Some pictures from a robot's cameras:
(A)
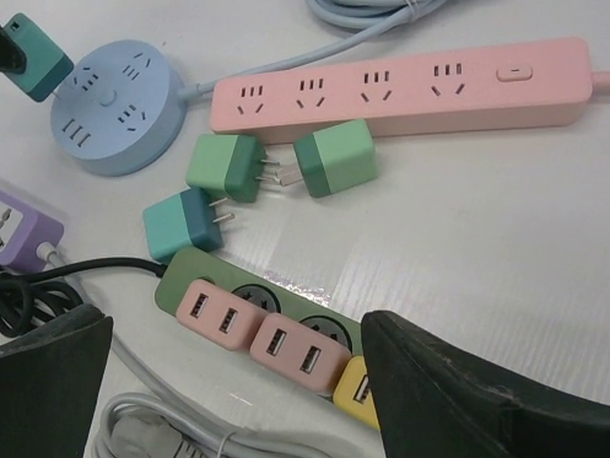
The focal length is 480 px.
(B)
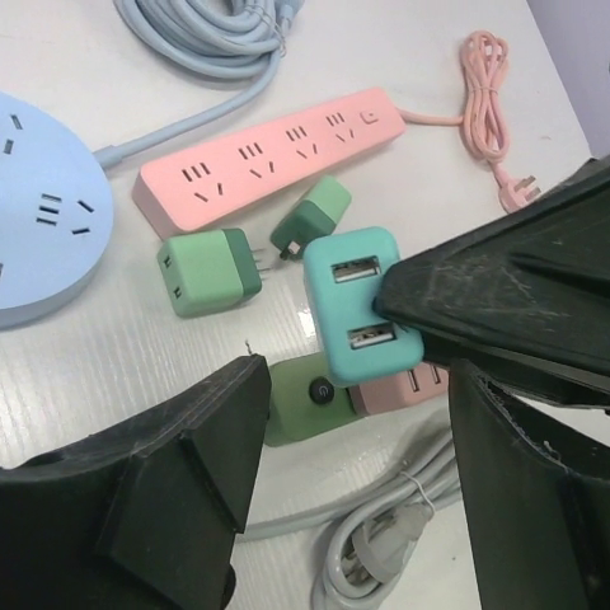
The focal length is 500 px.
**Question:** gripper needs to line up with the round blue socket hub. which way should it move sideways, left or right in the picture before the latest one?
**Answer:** left

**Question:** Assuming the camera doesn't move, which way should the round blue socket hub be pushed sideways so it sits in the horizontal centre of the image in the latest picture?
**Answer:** right

